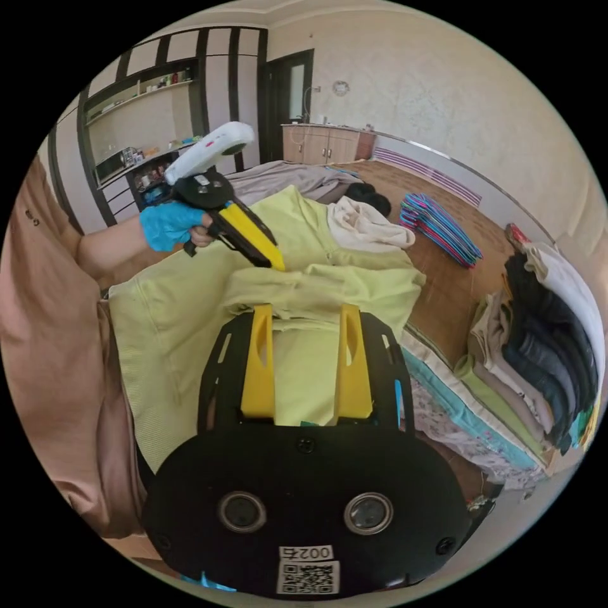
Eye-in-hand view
Euclidean the surface at (254, 372)–the surface at (322, 402) = 6.8 in
nearer to lens (the surface at (254, 372) / the surface at (388, 321)) = the surface at (254, 372)
the surface at (299, 346) distance from lens = 9.3 in
distance from camera to the surface at (166, 377) = 7.5 in
